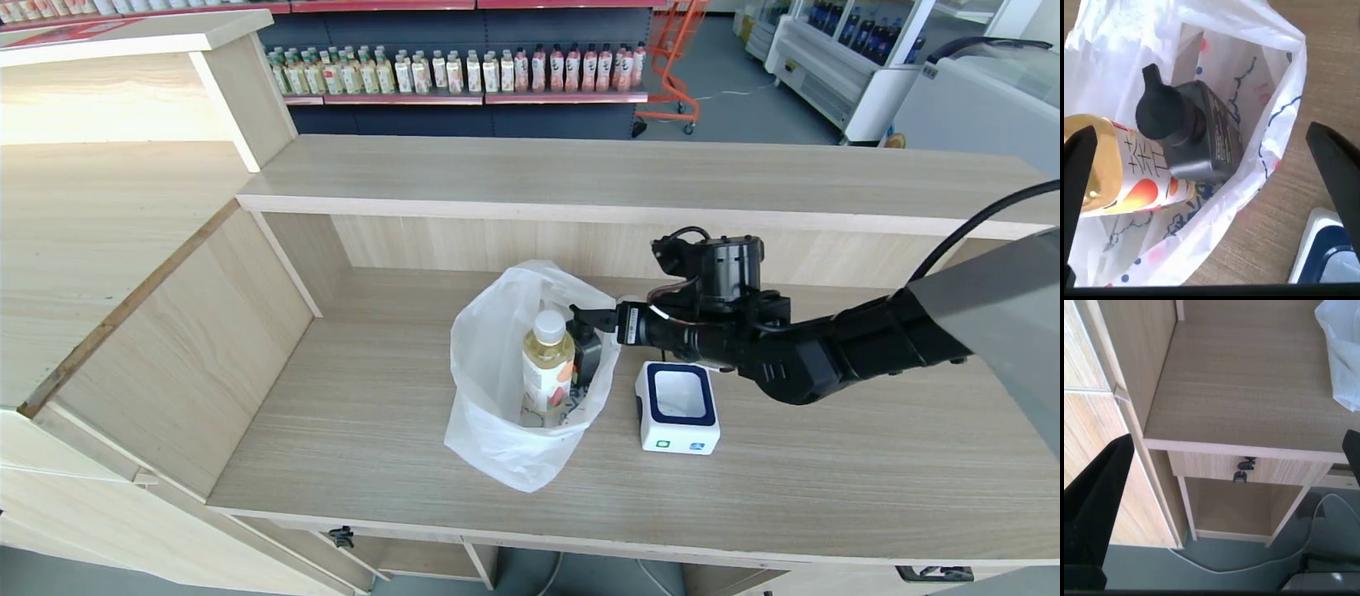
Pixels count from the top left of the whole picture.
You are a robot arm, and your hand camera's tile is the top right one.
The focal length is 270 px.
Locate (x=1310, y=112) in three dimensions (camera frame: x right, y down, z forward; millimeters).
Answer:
(80, -30, 232)

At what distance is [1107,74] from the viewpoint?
0.835 ft

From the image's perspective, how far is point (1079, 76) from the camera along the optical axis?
25.9 cm

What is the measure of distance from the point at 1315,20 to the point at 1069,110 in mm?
253

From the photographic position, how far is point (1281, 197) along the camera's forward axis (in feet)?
0.731

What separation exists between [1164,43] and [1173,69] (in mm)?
25

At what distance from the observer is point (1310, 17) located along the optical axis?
0.252m

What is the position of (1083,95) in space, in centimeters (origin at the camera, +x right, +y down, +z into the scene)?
(-13.4, -5.5, 26.1)

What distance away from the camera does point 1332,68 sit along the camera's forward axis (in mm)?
235

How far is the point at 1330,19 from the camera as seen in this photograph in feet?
0.806

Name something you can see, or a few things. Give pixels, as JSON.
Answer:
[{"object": "bag", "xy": [1262, 90]}, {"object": "tea bottle", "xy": [1107, 165]}, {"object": "dark bottle", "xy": [1192, 135]}]

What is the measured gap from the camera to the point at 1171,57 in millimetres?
248

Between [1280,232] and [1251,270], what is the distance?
0.127 ft

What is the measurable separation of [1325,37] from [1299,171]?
120 mm

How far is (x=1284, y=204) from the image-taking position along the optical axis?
221mm
